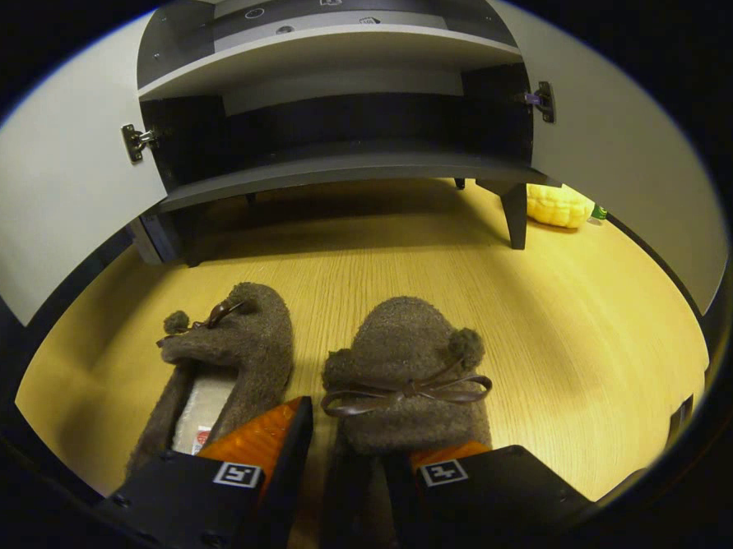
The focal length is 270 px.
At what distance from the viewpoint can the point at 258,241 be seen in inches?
15.17

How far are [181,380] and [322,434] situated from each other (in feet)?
0.358

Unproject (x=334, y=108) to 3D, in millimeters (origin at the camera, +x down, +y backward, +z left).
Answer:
(-378, -421, 52)

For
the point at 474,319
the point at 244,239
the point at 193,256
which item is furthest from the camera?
the point at 244,239

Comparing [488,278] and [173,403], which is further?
[488,278]

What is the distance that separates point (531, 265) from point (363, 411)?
0.952 ft

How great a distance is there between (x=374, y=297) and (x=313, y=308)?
0.063 meters

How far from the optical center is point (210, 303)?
268 millimetres

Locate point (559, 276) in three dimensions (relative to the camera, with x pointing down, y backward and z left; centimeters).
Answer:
(-0.1, -26.6, -24.5)

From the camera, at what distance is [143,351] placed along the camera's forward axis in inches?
7.89

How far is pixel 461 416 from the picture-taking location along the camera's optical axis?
0.328 feet

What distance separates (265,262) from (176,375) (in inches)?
8.71

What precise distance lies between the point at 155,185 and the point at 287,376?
0.301 m

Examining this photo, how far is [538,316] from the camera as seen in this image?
0.220 m

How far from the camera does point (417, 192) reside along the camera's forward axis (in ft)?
1.691

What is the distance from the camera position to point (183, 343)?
0.401 ft

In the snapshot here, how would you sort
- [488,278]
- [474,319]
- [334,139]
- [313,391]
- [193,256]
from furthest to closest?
[334,139]
[193,256]
[488,278]
[474,319]
[313,391]

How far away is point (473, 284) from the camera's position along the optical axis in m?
0.267

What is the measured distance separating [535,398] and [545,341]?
0.217 ft

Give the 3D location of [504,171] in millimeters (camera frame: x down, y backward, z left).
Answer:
(-125, -232, -150)

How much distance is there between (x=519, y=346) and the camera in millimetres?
194

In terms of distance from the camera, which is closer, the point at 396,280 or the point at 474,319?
the point at 474,319

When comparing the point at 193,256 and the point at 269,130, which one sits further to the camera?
the point at 269,130
